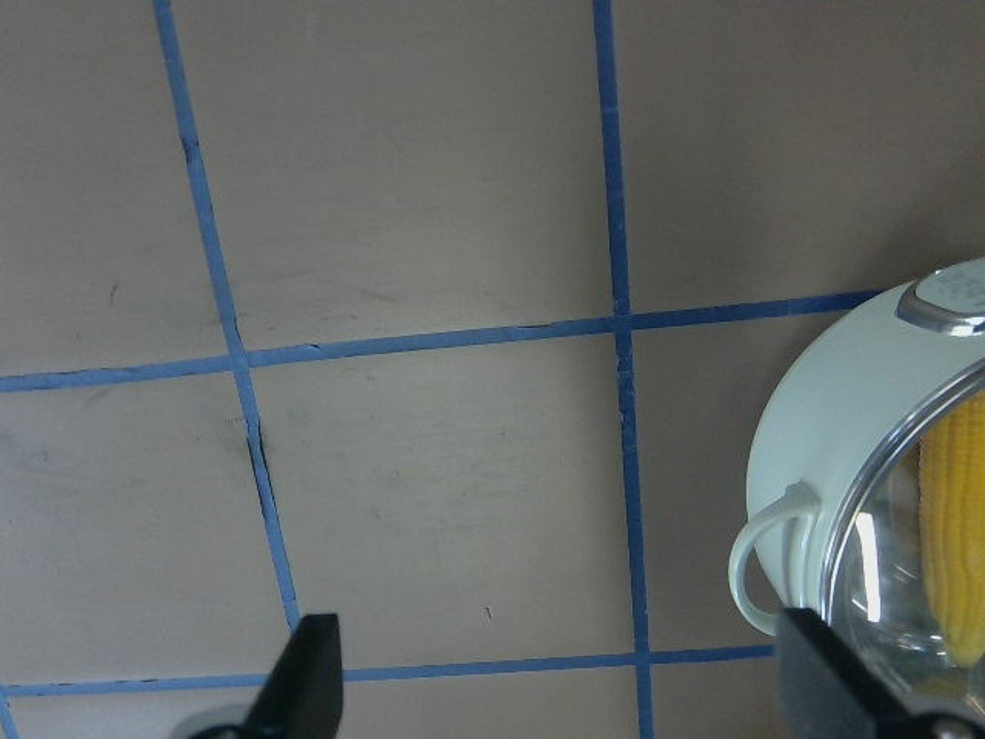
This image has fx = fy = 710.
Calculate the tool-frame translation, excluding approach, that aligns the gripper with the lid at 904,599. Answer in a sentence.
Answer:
Move 217 millimetres right and 96 millimetres down.
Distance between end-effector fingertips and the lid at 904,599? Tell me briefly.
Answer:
331 millimetres away.
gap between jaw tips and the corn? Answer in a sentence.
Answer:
The fingertips are 284 millimetres from the corn.
